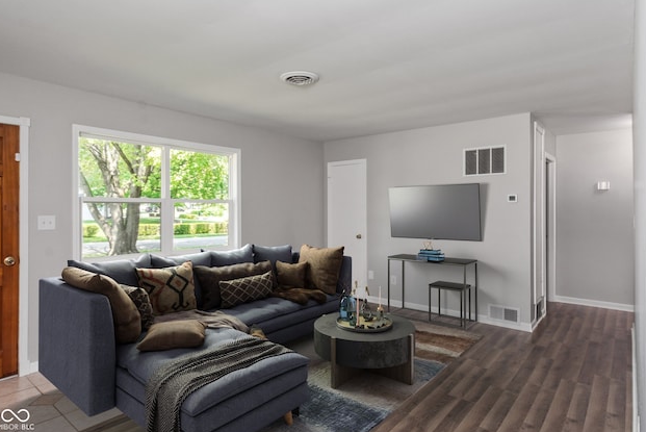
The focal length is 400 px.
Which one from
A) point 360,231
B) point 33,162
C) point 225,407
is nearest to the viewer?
point 225,407

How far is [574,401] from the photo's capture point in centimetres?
286

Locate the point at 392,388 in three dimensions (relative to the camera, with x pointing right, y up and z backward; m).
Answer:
(0.53, -1.32, -3.04)

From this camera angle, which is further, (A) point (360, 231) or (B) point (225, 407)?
(A) point (360, 231)

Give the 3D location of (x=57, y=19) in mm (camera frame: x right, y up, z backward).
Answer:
(-1560, 1156, -2315)

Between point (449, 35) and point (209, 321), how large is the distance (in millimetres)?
2634

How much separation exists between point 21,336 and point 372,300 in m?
4.23

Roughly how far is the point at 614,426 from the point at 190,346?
8.96 ft

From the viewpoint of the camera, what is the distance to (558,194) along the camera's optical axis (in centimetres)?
580

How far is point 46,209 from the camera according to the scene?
346cm

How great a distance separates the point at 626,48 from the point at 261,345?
125 inches

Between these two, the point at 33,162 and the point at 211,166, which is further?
the point at 211,166

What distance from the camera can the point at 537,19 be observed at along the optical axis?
236 centimetres

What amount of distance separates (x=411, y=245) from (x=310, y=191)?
5.85ft

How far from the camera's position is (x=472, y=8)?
2.24m

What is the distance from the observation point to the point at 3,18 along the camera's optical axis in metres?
2.30

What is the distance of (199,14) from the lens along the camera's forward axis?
2282 mm

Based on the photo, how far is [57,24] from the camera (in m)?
2.38

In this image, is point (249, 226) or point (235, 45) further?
point (249, 226)

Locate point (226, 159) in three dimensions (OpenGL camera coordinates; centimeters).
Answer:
(-125, 72, -509)

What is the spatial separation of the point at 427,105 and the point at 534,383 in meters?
2.77

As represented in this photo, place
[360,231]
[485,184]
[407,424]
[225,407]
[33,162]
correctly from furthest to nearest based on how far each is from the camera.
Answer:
[360,231] → [485,184] → [33,162] → [407,424] → [225,407]

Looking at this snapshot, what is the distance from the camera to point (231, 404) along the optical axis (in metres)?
2.10
